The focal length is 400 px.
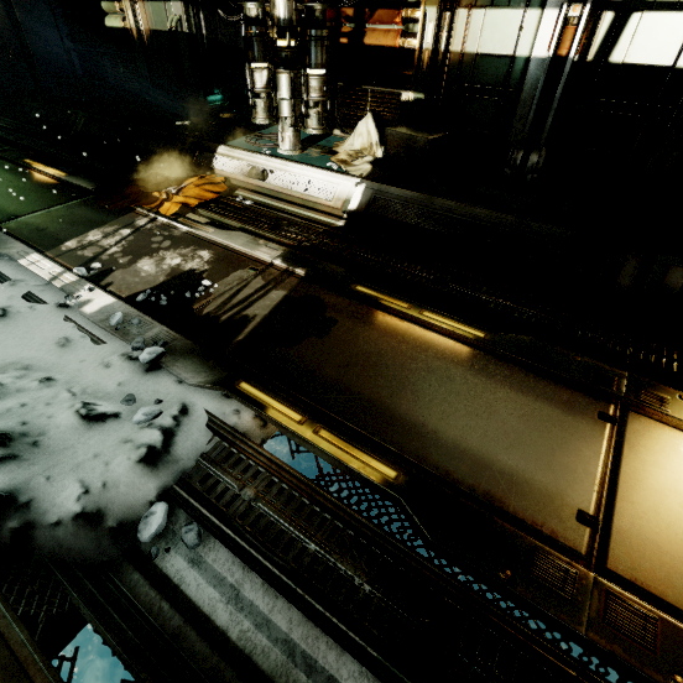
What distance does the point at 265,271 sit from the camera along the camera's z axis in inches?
175

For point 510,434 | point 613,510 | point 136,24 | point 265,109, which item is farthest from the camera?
point 136,24

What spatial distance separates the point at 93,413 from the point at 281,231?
336 cm

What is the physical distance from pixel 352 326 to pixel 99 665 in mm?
3727

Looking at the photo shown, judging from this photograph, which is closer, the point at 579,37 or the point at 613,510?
the point at 613,510

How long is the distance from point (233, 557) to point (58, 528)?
0.93 metres

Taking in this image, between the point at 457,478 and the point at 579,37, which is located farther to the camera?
the point at 579,37

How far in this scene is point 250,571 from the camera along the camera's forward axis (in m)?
2.14

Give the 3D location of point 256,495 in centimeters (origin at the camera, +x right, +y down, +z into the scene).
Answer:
(-52, 94, 244)

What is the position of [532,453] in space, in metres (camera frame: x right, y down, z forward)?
(1.30, 0.76, 2.78)

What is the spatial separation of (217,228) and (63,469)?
12.0ft

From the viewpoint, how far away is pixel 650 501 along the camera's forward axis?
2.55 metres

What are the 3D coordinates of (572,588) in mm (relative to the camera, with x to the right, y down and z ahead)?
(1187, 1270, 2120)

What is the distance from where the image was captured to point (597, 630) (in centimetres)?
199

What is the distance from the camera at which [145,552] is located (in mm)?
2178

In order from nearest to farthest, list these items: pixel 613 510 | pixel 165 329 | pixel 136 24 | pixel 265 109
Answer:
pixel 613 510
pixel 165 329
pixel 265 109
pixel 136 24

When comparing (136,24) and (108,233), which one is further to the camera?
(136,24)

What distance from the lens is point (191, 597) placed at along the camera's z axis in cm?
203

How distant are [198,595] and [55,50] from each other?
14.2m

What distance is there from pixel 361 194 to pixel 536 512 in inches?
175

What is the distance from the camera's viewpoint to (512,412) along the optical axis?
3.04 meters

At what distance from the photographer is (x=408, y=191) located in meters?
5.27

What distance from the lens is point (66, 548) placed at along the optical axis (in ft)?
6.73
